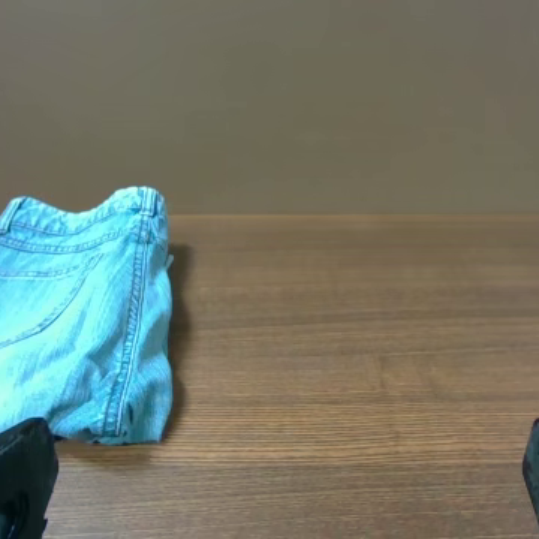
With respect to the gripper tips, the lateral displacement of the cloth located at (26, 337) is 19.0 centimetres to the left.
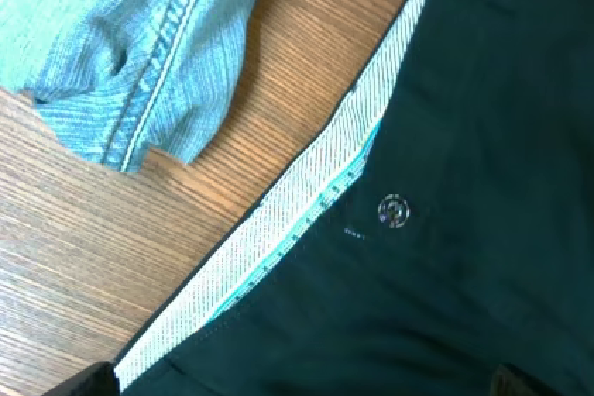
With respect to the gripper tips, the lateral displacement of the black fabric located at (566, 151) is 13.0 centimetres to the right.
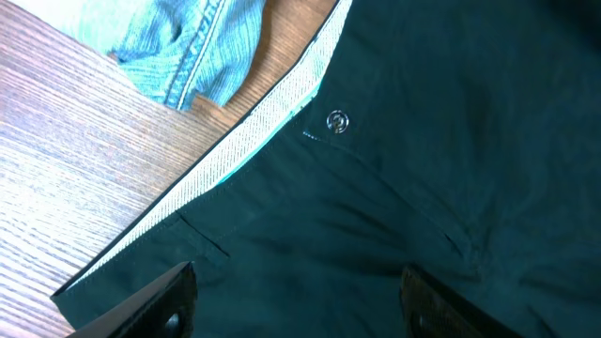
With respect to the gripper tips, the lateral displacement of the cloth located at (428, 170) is 9.6 centimetres to the right.
